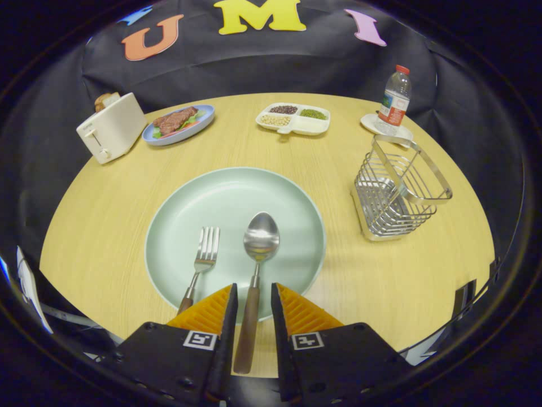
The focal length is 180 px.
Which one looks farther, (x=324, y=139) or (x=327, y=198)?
(x=324, y=139)

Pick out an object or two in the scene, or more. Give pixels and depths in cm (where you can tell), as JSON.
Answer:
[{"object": "table", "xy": [110, 226], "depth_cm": 21.4}, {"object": "wire cutlery holder", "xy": [395, 195]}, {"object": "spoon", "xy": [261, 237], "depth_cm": 18.5}, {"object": "fork", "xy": [204, 254], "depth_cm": 18.1}, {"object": "cream toaster", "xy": [111, 129]}, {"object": "water bottle", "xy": [394, 102]}]

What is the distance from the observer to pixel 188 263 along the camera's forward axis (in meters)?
0.173

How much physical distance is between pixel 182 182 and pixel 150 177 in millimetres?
85

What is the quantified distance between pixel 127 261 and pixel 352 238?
296mm

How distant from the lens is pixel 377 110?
1.514 ft

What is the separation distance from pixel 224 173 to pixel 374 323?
0.906ft

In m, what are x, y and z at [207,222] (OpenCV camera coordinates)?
(-0.075, 0.026, 0.205)

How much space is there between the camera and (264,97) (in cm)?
51.8

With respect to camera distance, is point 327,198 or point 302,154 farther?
point 302,154

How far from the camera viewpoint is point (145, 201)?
9.59 inches

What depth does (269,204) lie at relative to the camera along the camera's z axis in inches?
8.54

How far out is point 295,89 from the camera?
2.040ft

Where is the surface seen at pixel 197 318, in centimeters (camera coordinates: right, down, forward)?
(-4.3, 7.8, 8.0)

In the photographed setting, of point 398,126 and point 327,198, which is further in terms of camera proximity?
point 398,126

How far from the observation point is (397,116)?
28.9 cm

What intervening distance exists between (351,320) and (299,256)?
10.2cm

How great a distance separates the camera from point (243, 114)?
0.418m
